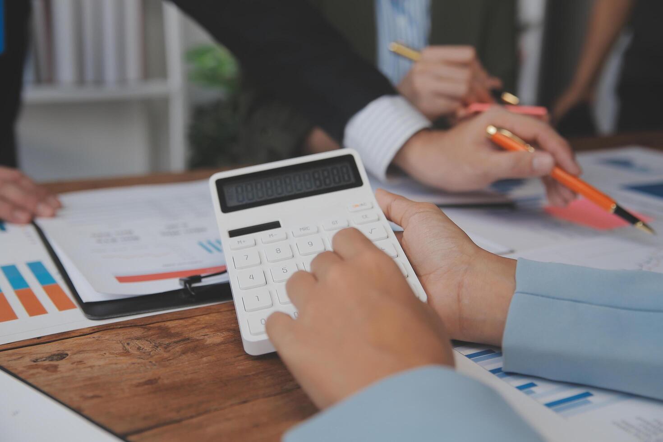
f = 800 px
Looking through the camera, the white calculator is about 532 mm away.
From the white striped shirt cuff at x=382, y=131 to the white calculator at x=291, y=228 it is 242 mm.
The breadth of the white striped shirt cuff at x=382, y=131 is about 66 mm.
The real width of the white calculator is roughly 118 mm.
